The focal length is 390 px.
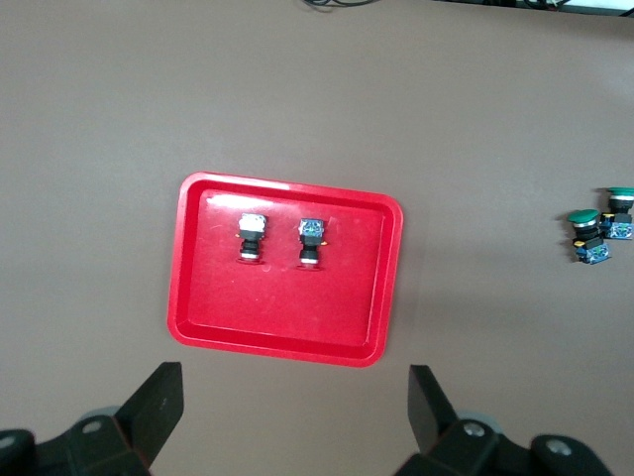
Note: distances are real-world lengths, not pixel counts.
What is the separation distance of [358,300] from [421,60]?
380mm

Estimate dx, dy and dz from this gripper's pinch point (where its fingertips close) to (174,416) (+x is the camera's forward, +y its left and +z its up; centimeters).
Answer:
(-2.0, 4.4, -0.4)

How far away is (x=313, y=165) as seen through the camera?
592 millimetres

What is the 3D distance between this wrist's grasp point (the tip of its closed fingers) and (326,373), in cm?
47.8

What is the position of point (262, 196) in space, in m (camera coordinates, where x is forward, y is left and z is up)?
(0.596, 0.090, 0.070)

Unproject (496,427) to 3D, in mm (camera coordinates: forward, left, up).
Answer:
(624, -289, -304)

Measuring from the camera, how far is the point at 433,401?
0.121 m

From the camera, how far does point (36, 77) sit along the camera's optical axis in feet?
1.906

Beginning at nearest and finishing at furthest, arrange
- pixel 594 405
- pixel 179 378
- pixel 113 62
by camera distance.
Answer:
pixel 179 378 < pixel 113 62 < pixel 594 405

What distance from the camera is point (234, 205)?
23.49 inches

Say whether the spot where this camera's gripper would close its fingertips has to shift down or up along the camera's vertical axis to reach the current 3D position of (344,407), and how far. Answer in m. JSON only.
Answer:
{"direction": "down", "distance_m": 0.205}

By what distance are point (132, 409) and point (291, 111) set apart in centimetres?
53.2

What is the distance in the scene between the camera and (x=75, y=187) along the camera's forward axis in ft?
1.949

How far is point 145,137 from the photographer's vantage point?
58.8 cm

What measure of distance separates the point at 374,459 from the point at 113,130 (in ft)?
2.201

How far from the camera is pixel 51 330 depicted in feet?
2.008

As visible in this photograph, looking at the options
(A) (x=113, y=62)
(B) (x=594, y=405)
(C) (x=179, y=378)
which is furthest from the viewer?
(B) (x=594, y=405)

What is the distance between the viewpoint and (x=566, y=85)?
582 mm

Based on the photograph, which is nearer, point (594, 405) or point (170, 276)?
point (170, 276)

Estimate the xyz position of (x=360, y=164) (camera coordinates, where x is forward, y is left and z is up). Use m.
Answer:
(0.592, -0.062, 0.120)

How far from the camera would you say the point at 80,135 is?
0.588 metres

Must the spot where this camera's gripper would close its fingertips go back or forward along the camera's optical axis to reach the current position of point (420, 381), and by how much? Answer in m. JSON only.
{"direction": "back", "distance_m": 0.030}

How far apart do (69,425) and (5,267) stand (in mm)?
277

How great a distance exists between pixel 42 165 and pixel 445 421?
692 millimetres

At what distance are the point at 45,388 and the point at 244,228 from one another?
0.426 meters

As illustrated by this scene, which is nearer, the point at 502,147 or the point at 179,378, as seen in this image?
the point at 179,378
